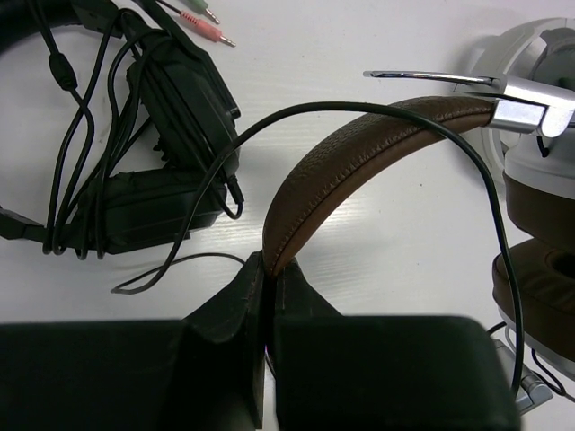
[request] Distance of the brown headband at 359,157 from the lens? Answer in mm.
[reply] About 101 millimetres.
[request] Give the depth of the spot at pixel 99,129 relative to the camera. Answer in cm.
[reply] About 25.5 centimetres.
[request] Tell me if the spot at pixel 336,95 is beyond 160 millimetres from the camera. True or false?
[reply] True.
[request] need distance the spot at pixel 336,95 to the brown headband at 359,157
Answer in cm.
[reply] About 24.5 centimetres.
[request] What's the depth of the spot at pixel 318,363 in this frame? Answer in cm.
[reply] About 3.1 centimetres.
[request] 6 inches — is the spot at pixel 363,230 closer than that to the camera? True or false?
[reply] False.
